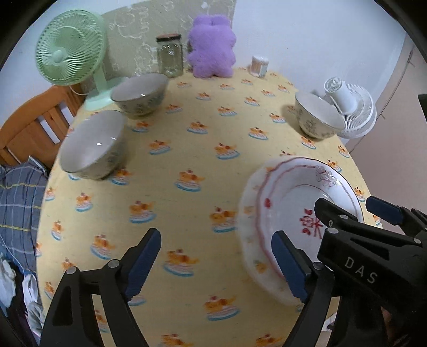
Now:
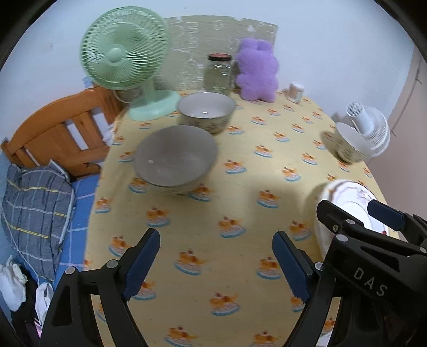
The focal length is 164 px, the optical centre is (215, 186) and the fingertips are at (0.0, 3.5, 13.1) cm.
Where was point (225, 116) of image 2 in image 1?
[149, 95]
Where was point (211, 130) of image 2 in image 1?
[142, 112]
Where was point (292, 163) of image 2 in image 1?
[232, 139]
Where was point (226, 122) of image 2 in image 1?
[157, 101]
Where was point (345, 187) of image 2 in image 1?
[296, 165]
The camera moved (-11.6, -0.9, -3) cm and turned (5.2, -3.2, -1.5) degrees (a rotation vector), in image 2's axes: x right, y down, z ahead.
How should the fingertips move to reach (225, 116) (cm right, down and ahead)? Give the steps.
In image 1: (149, 95)
Lens distortion: too large to triangulate
Estimated depth: about 28.9 cm
Right of the camera: about 1.8 cm
Down from the camera: about -13.2 cm
From the fingertips = (right, down, depth) - fingertips = (1.8, -13.2, 28.9) - (0.0, 3.5, 13.1) = (1.8, -16.7, 15.8) cm
Between the fingers? no
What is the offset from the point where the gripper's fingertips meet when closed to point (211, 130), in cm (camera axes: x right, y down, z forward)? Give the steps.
In image 1: (142, 112)
Lens distortion: too large to triangulate
Estimated depth: about 32.2 cm
Right of the camera: about -0.8 cm
Down from the camera: about -11.4 cm
From the fingertips = (right, down, depth) - fingertips = (-0.8, -11.4, 32.2) - (0.0, 3.5, 13.1) = (-0.8, -14.9, 19.1) cm
Between the fingers? no
